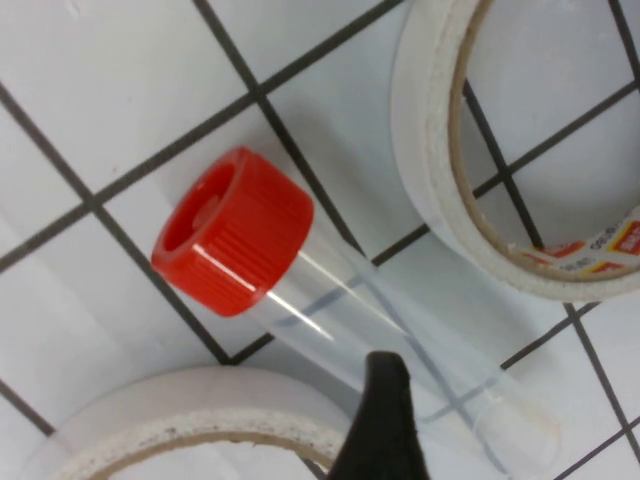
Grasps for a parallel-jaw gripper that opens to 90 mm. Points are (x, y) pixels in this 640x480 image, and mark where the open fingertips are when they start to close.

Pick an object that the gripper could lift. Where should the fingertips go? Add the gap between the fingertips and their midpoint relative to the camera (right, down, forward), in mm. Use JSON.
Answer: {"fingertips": [[141, 155], [298, 272]], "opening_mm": 39, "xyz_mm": [-19, -5, 120]}

